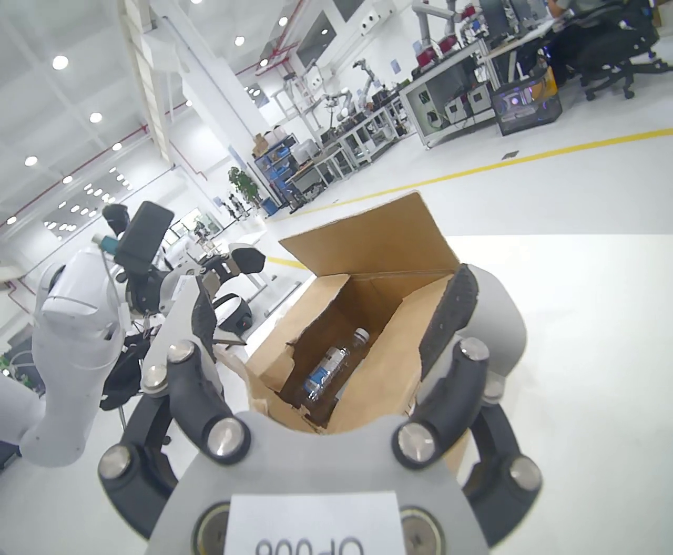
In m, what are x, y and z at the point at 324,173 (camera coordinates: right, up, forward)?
(-0.122, 2.091, 5.665)

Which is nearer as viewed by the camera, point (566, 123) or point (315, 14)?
point (566, 123)

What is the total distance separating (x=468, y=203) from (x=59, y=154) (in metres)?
9.218

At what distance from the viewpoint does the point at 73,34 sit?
13.683 feet

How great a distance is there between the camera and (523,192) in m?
1.551

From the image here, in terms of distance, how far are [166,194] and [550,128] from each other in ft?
27.635

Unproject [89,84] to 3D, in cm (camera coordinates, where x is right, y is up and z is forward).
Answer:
(-550.2, 417.8, 524.4)

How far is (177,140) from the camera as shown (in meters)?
6.937

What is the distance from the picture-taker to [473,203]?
1812 mm

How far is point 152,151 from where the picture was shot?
7034 millimetres

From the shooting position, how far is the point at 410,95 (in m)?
3.223

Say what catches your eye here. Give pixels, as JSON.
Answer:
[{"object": "box", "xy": [379, 242]}, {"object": "clear bottle", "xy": [333, 367]}]

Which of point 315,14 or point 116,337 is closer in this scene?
point 116,337

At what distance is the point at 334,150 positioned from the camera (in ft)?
17.328

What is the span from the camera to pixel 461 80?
2962 mm

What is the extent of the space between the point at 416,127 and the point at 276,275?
2759 mm

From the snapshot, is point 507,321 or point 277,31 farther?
point 277,31

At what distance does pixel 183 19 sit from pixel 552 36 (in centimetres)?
682.9
